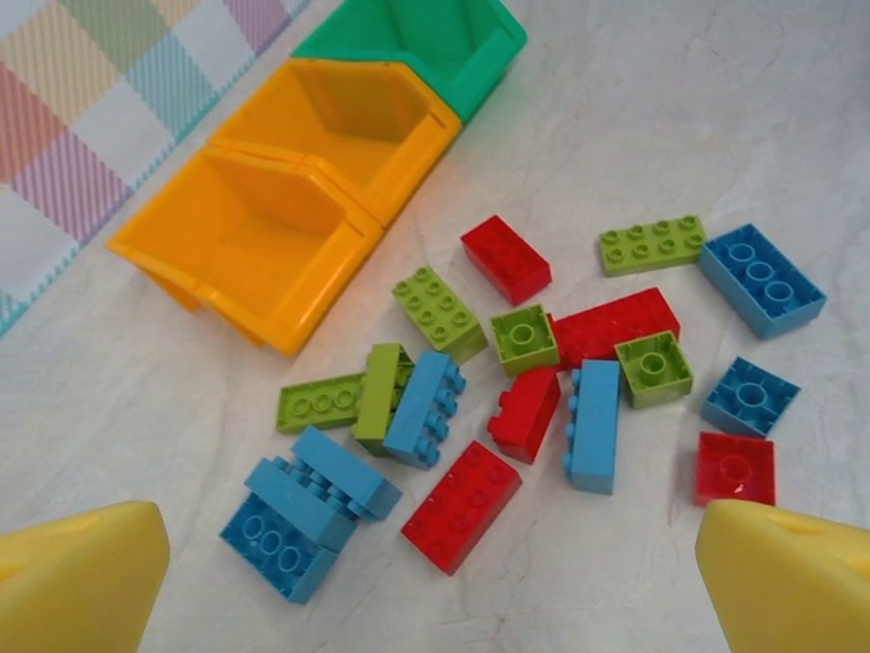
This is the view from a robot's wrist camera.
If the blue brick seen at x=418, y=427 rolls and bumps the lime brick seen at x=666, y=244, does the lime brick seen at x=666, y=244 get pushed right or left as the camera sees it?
Right
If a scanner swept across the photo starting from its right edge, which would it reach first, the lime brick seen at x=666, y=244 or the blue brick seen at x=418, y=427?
The lime brick
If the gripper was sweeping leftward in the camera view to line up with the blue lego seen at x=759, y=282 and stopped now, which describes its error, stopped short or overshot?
Overshot
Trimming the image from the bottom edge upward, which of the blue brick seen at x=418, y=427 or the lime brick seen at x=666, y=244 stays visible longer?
The lime brick
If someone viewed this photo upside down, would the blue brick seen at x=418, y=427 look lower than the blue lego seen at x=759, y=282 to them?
No
